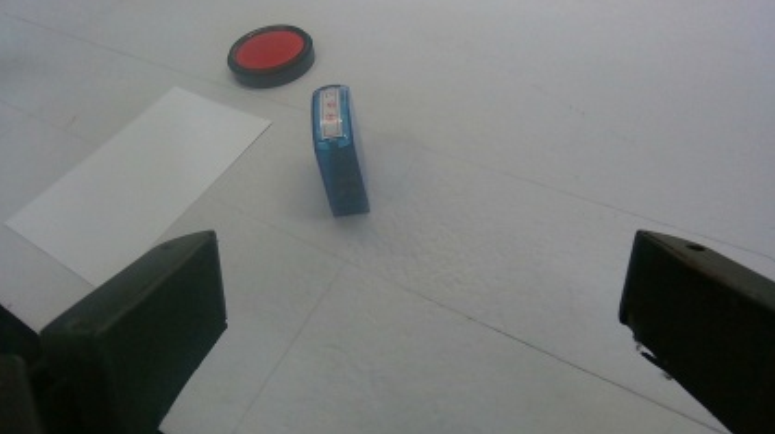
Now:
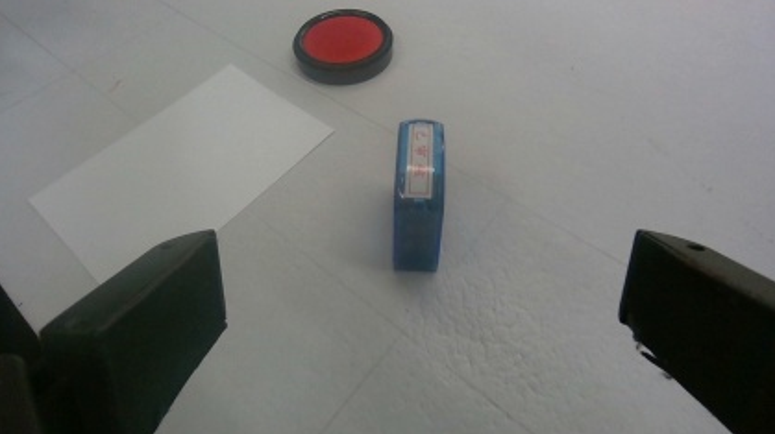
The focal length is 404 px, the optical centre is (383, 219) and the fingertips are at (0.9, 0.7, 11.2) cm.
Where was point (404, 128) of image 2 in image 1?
[316, 95]
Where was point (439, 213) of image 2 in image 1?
[352, 151]
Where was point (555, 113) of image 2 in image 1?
[455, 78]
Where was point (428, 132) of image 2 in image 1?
[334, 92]
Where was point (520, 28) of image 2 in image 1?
[420, 19]
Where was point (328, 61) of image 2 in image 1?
[258, 68]
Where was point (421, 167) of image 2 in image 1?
[331, 116]
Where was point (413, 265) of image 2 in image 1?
[347, 207]
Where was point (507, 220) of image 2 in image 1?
[424, 164]
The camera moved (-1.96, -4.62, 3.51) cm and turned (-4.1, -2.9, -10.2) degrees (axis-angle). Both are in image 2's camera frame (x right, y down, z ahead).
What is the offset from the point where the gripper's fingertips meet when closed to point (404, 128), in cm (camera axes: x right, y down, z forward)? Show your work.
Match in image 1: (316, 95)
Lens distortion: small
With the camera's turn undone = (316, 95) rotated by (4.1, 2.9, 10.2) degrees = (361, 55)
Shift in y = 55 − 128 = -73 px
Pixels from centre = 55 − 219 = -164 px
Depth = (focal length × move down − pixels from centre × move ahead) / shift = (404 × (-4.62) − (-164) × 3.51) / (-73) = (-1866.48 − (-575.64)) / (-73) = -1290.84 / (-73) = 17.7 cm
Right of the camera = (x − centre x) × depth / focal length = (404 − 383) × 17.7 / 404 = 0.9 cm
Down from the camera = (y − centre y) × depth / focal length = (128 − 219) × 17.7 / 404 = -4.0 cm
From the fingertips = (right, down, depth) − fingertips = (0.9, -4.0, 17.7) − (0.9, 0.7, 11.2) = (0.0, -4.7, 6.5) cm
Between the fingers? no
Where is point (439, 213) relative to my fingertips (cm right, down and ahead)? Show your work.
Match in image 1: (352, 151)
Lens distortion: small
With the camera's turn undone = (352, 151) rotated by (4.1, 2.9, 10.2) degrees = (387, 118)
Shift in y = 118 − 213 = -95 px
Pixels from centre = 118 − 219 = -101 px
Depth = (focal length × move down − pixels from centre × move ahead) / shift = (404 × (-4.62) − (-101) × 3.51) / (-95) = (-1866.48 − (-354.51)) / (-95) = -1511.97 / (-95) = 15.9 cm
Right of the camera = (x − centre x) × depth / focal length = (439 − 383) × 15.9 / 404 = 2.2 cm
Down from the camera = (y − centre y) × depth / focal length = (213 − 219) × 15.9 / 404 = -0.2 cm
From the fingertips = (right, down, depth) − fingertips = (2.2, -0.2, 15.9) − (0.9, 0.7, 11.2) = (1.3, -0.9, 4.7) cm
Between the fingers? no
